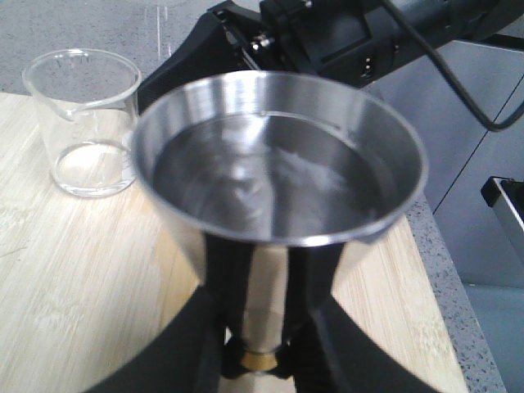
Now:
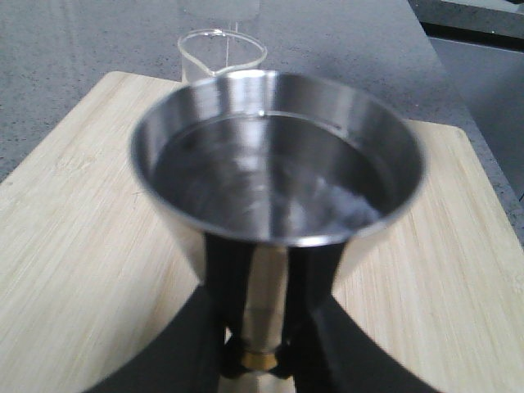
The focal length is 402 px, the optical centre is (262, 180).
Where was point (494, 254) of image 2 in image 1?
[401, 301]
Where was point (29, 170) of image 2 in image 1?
out of view
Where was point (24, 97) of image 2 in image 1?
out of view
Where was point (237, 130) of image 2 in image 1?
moved
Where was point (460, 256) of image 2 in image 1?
[365, 308]
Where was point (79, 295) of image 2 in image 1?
out of view
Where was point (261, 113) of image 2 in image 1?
moved
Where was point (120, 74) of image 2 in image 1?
out of view
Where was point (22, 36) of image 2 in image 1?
out of view
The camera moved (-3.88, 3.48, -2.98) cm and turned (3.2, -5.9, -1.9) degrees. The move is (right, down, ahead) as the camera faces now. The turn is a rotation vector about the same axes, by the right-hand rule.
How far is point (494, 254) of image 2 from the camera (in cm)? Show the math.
Same point in image 1: (401, 301)
Lens distortion: small
Without the rotation = (401, 301) rotated by (-3.2, 5.9, 1.9) degrees = (448, 337)
Parallax in y = 337 - 254 = 83 px
Pixels from centre = 337 - 180 = 157 px
Depth = (focal length * move down - pixels from centre * move ahead) / parallax = (402 * 3.48 - 157 * (-2.98)) / 83 = (1398.96 - (-467.86)) / 83 = 1866.82 / 83 = 22.5 cm
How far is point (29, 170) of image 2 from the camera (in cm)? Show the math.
Same point in image 1: out of view, so can't triangulate
Estimated depth ~ 21.4 cm
